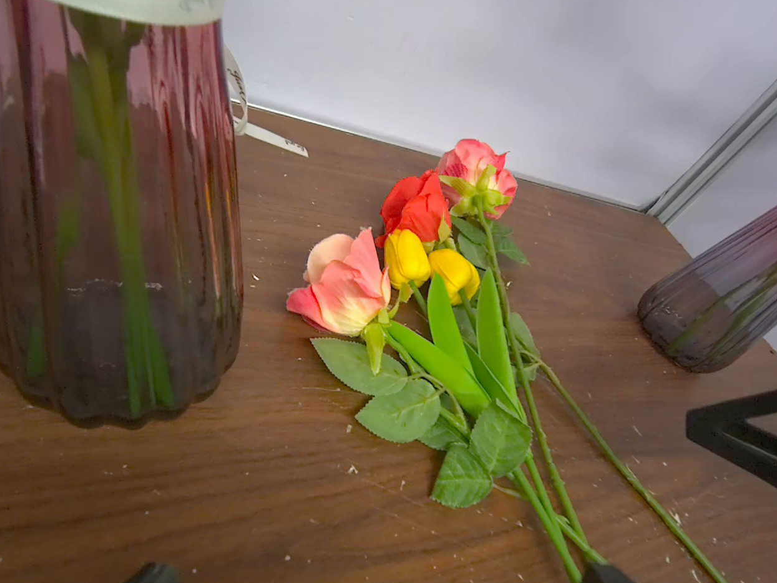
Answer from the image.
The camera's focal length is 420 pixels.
Query: After going 0.031 meters forward, am I still short of the ribboned vase?
Result: yes
Query: How far to the side of the end effector does the ribboned vase lie in metres?
Result: 0.08 meters left
Query: If I want the jaws centered on the ribboned vase vertically in the wrist view, how far up or down do I go in metres?
Result: 0.07 meters up
